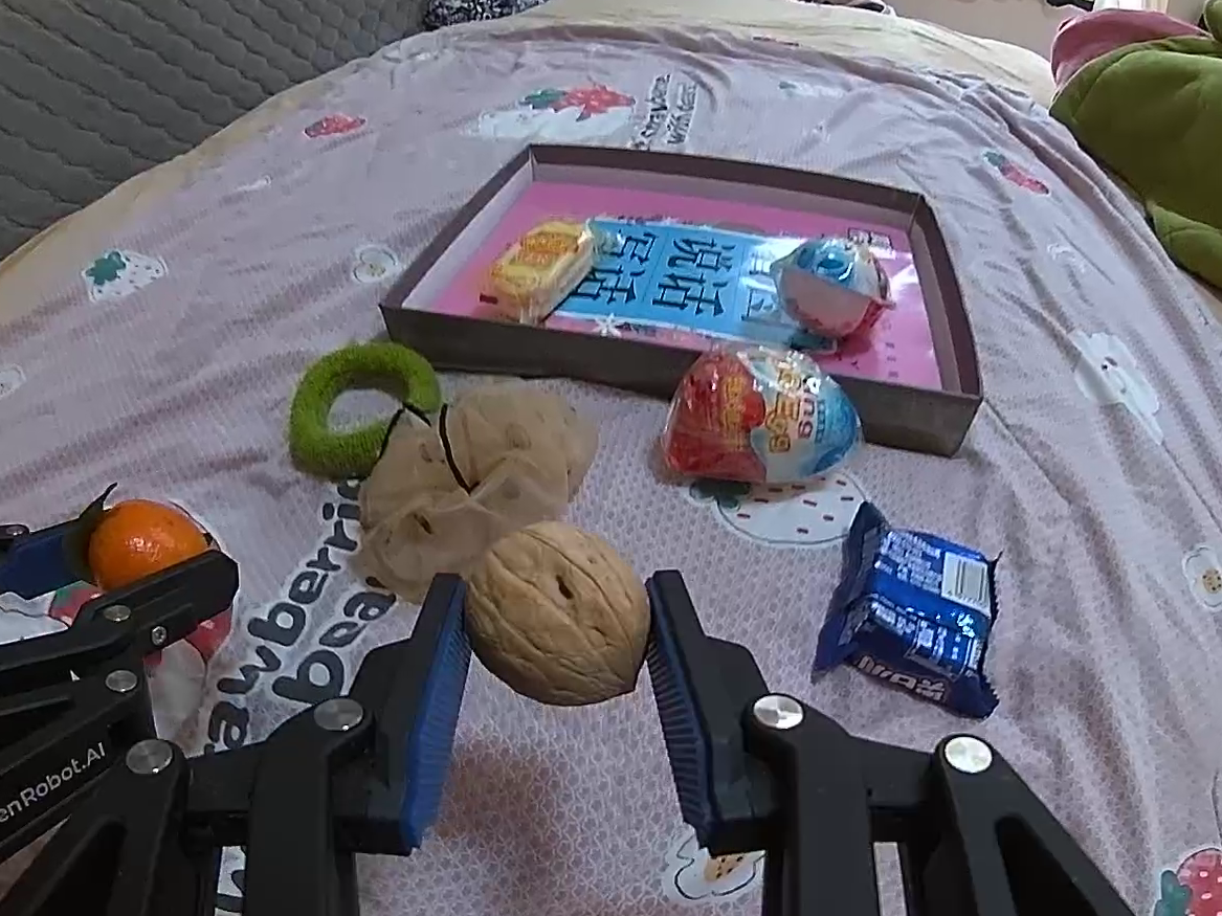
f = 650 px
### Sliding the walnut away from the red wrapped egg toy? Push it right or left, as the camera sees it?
Left

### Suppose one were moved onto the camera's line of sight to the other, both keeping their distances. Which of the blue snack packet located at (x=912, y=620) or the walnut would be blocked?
The blue snack packet

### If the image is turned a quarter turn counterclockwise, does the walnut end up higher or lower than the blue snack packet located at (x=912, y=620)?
Lower

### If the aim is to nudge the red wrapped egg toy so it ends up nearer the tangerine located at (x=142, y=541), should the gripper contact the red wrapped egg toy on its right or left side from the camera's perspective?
Right

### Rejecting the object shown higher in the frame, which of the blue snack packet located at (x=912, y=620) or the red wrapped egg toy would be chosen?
The blue snack packet

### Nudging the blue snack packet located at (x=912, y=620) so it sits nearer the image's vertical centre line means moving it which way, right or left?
Left

